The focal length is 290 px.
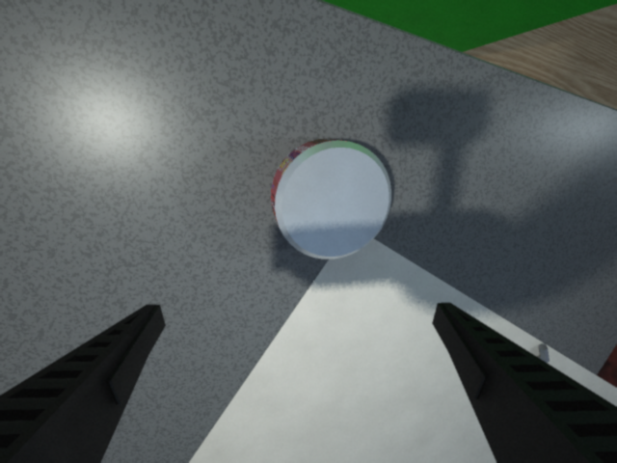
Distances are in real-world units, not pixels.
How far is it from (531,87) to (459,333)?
0.252m

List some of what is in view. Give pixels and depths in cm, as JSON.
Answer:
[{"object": "can", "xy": [331, 198], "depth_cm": 19.6}]

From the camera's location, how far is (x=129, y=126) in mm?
186

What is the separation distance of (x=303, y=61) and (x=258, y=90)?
3.6cm

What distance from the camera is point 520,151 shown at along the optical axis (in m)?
0.259

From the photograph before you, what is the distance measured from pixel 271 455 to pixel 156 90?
0.370 m

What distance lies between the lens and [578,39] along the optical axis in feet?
3.600

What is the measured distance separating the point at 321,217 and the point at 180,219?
104 millimetres

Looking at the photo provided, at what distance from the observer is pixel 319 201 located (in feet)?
0.639

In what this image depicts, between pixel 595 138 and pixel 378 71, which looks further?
pixel 595 138

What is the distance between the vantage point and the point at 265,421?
0.992ft

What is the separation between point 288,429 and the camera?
0.315m

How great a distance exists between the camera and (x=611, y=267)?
344 millimetres

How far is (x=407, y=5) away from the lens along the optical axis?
607 mm

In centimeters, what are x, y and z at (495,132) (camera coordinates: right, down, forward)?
(15.9, -8.4, 24.7)

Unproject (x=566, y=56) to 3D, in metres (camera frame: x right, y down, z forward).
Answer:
(0.988, -0.670, 1.110)

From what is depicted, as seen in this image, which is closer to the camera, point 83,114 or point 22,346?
point 83,114

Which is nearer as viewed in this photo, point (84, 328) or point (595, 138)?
point (84, 328)
